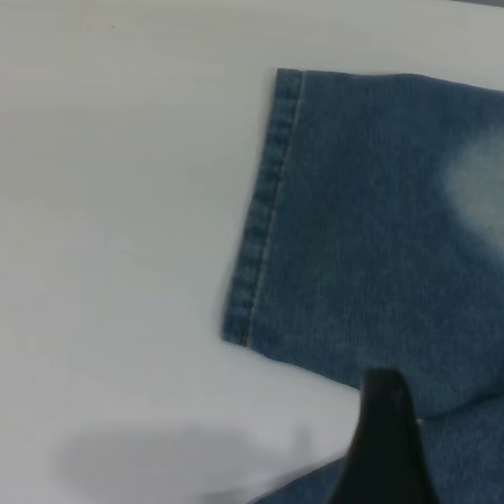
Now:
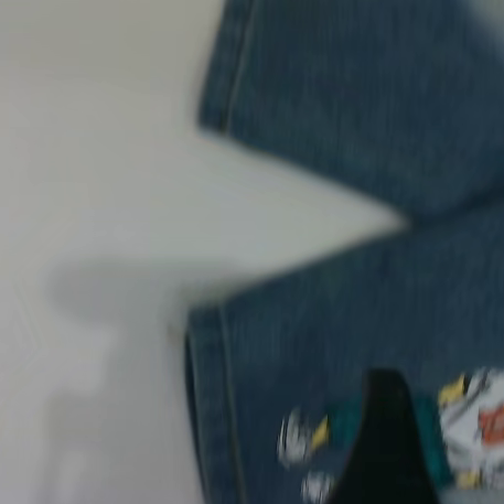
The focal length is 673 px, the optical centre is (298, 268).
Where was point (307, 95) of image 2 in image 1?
[319, 304]
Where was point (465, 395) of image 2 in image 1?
out of view
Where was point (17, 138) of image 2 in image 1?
[58, 358]
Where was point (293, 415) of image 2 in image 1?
out of view
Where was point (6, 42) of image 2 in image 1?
[52, 272]
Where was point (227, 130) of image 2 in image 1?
[249, 339]
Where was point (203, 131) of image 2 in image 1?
[226, 341]
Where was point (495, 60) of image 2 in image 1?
[487, 264]
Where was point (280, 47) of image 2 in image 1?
[294, 263]
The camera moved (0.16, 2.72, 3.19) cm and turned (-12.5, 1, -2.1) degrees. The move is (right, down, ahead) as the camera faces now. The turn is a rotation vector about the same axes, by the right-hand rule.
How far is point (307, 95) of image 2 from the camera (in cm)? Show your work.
In image 1: (319, 304)
Lens distortion: small
With the camera's turn undone = (319, 304) rotated by (12.5, -1, 2.1) degrees = (309, 157)
Shift in y = 157 - 95 = 62 px
Pixels from centre = 157 - 268 = -111 px
Depth = (focal length * move down - pixels from centre * move ahead) / shift = (673 * 2.72 - (-111) * 3.19) / 62 = (1830.56 - (-354.09)) / 62 = 2184.65 / 62 = 35.2 cm
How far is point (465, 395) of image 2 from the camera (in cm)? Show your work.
In image 1: out of view, so can't triangulate
Estimated depth ≈ 36.5 cm
